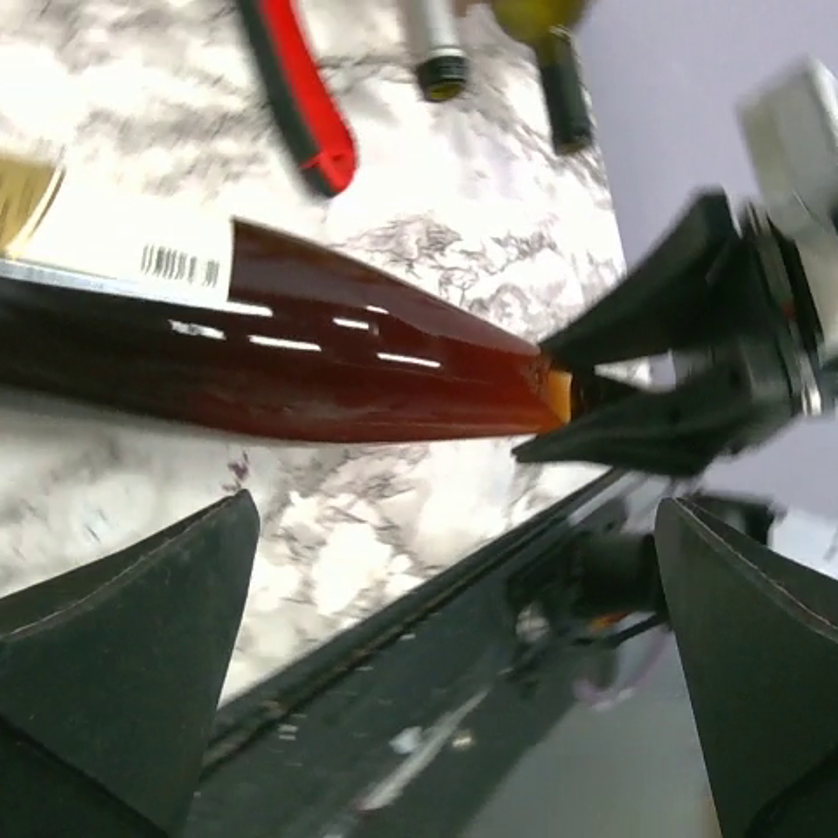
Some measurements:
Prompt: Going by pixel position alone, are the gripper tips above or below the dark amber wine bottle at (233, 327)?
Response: Below.

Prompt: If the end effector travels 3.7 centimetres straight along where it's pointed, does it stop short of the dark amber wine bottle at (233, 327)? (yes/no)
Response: Yes.

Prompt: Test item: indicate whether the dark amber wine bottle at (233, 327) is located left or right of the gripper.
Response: Left.

